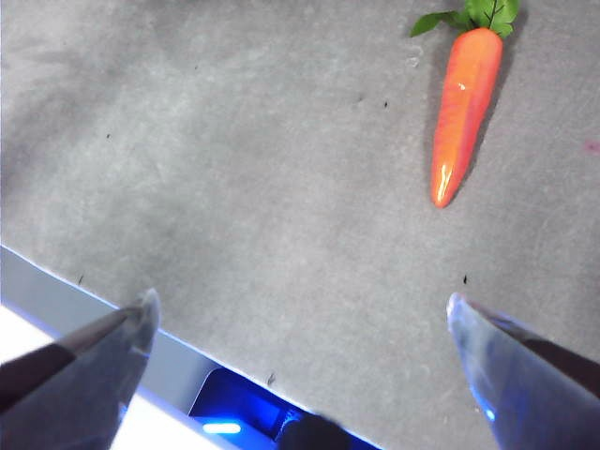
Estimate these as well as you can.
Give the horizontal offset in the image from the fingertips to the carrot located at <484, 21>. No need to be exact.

right: 142 mm

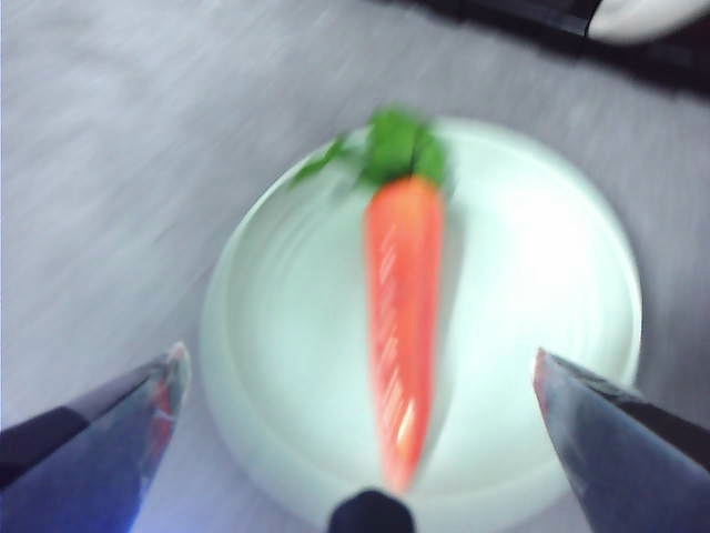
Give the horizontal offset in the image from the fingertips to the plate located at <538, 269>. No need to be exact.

right: 85 mm

